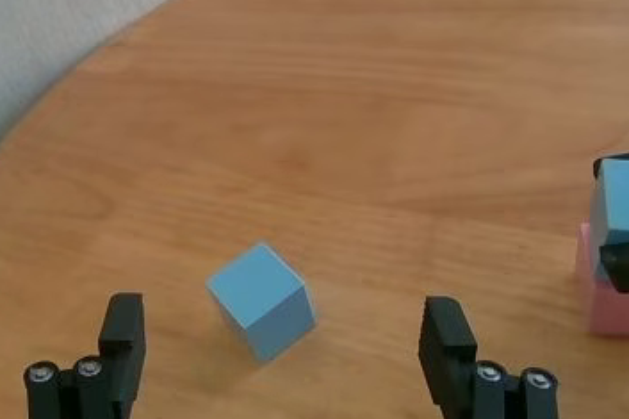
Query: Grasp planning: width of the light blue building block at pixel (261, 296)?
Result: Roughly 3.3 centimetres.
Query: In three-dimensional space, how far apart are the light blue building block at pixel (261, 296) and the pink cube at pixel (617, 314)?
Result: Around 13.1 centimetres.
